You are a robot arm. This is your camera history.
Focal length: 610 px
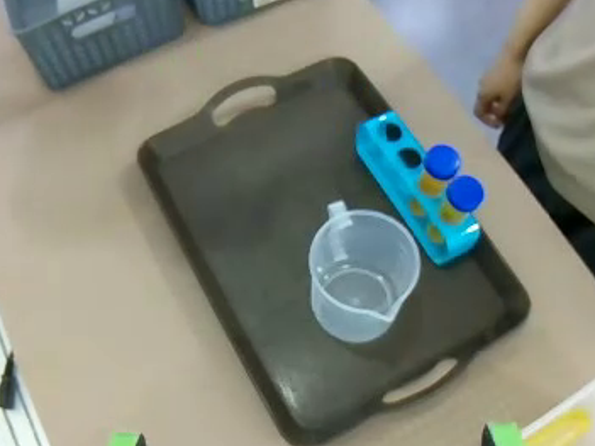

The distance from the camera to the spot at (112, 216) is 68.1 centimeters.
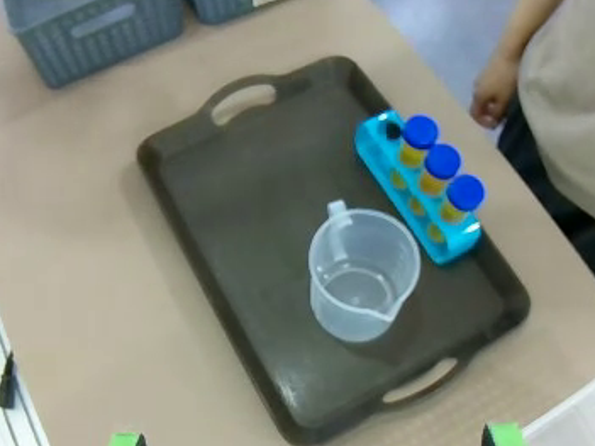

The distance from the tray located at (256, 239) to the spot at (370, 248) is 13.8 centimeters.
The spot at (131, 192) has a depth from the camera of 69.2 centimeters.
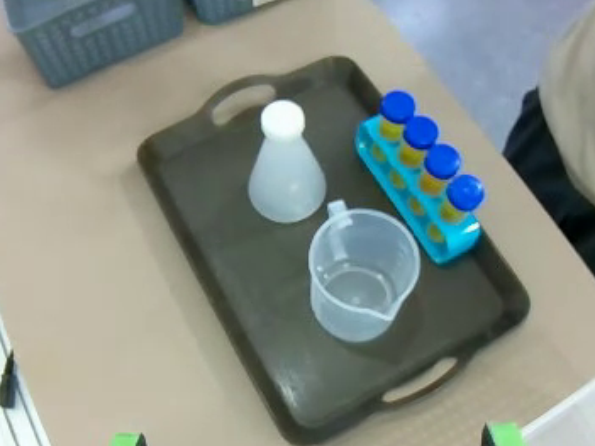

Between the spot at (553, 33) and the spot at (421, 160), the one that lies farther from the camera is the spot at (553, 33).
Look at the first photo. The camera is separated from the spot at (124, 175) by 70.5 centimeters.
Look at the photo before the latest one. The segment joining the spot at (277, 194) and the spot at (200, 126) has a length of 12.6 centimeters.
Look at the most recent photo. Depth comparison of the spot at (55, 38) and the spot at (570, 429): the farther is the spot at (55, 38).
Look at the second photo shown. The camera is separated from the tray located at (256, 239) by 65.7 centimeters.
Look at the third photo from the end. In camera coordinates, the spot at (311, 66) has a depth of 73.5 centimeters.
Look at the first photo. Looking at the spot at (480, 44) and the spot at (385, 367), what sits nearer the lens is the spot at (385, 367).
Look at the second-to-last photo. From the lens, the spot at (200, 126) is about 71.2 centimeters away.
